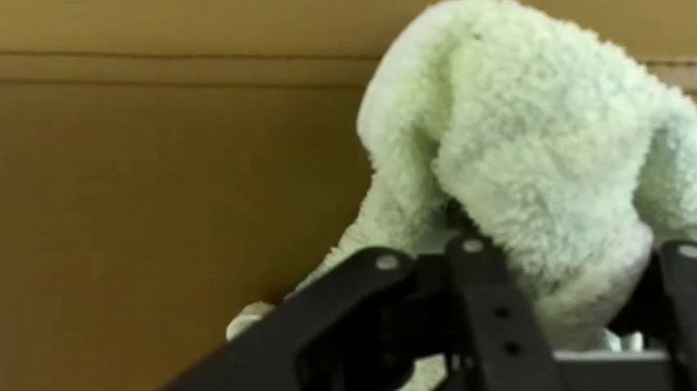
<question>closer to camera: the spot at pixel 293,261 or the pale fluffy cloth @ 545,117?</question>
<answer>the pale fluffy cloth @ 545,117</answer>
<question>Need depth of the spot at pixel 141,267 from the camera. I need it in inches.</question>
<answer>7.1 inches</answer>
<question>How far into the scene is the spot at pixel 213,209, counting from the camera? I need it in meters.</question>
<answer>0.170 meters</answer>
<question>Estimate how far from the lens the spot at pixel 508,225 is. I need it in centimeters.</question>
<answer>12.5 centimeters</answer>
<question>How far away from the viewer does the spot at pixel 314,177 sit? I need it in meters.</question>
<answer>0.163 meters</answer>
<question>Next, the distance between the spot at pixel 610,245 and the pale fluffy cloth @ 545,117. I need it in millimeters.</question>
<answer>30 millimeters</answer>
